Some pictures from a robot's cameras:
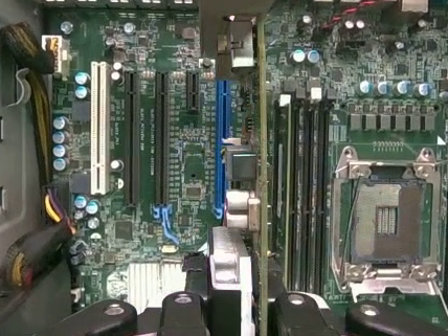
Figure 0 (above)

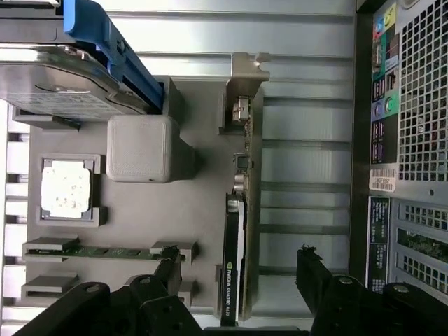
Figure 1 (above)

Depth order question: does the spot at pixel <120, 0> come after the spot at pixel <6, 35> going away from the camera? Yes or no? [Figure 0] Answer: Yes.
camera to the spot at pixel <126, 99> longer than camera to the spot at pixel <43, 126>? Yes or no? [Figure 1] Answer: No.
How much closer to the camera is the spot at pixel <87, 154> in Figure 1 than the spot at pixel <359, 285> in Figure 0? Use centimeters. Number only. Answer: 4.3
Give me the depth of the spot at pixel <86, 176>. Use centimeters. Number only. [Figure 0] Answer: 27.4
